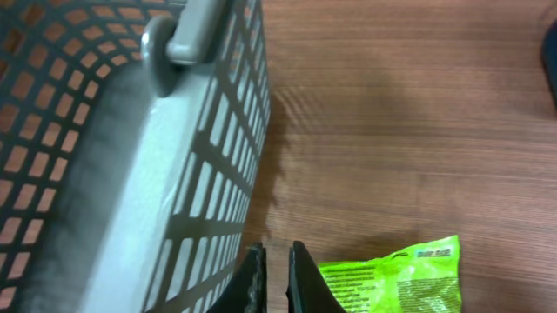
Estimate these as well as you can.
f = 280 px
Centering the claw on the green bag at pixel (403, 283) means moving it 13 cm right and 16 cm down.
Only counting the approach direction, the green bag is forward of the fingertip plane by 13 cm.
